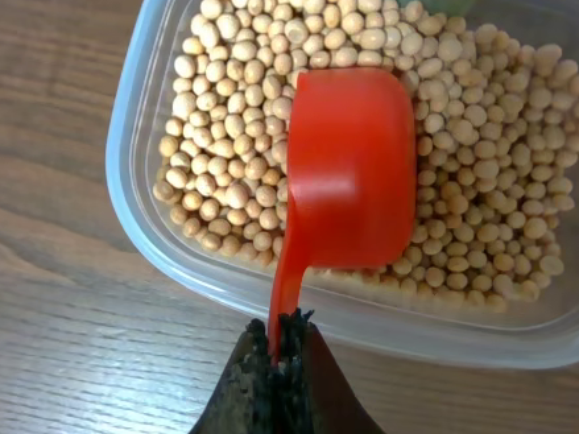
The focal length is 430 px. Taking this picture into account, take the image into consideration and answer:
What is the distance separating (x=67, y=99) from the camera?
194 mm

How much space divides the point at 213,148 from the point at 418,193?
0.071m

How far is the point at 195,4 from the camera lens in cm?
13.1

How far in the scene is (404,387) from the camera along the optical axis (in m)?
0.193

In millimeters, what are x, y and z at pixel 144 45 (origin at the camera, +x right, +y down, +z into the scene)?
(-43, -50, 123)

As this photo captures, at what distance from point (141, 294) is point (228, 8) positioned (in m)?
0.126

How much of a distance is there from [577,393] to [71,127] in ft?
0.844

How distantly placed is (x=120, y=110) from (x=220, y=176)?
36 millimetres

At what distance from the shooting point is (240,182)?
136 mm

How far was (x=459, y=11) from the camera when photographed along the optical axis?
0.141m

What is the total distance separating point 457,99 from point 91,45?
0.534 feet

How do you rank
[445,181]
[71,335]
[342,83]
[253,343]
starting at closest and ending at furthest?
[253,343]
[342,83]
[445,181]
[71,335]

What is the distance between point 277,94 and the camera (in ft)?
0.447

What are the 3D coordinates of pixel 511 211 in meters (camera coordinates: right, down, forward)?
(0.076, -0.002, 0.151)

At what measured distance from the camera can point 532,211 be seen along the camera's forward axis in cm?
14.9

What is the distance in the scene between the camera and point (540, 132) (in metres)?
0.149

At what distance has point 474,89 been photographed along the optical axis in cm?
14.1

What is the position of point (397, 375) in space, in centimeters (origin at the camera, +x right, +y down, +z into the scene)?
(4.8, 7.0, 19.3)

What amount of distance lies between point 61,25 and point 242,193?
139 millimetres

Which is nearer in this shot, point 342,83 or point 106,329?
point 342,83

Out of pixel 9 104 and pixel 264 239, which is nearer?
pixel 264 239

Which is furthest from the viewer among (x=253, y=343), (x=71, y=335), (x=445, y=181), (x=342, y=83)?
(x=71, y=335)
